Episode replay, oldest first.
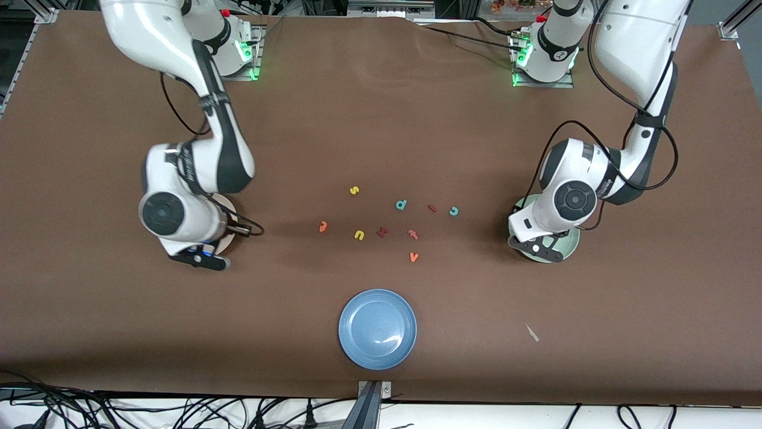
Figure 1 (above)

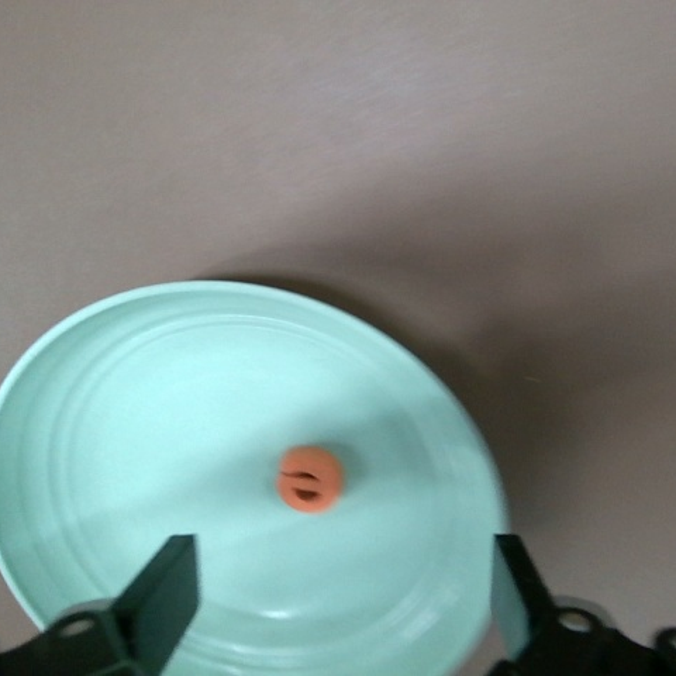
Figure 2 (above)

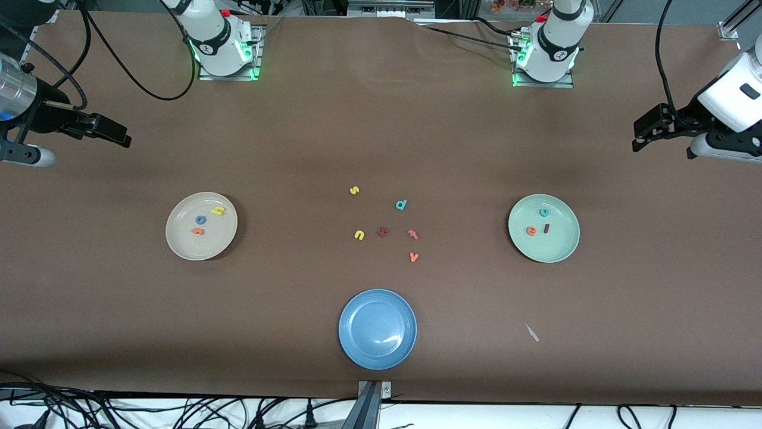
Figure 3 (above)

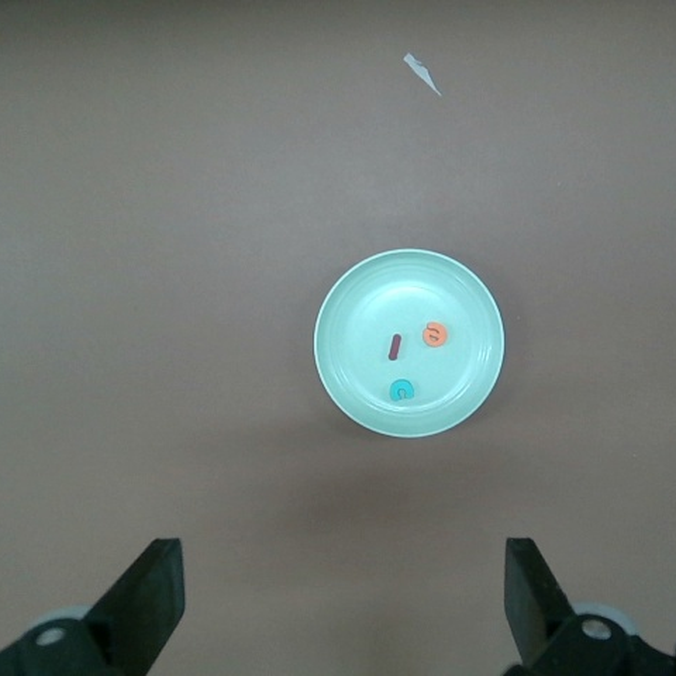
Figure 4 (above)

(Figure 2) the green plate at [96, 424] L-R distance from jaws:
Left by 10 centimeters
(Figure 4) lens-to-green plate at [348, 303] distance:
58 centimeters
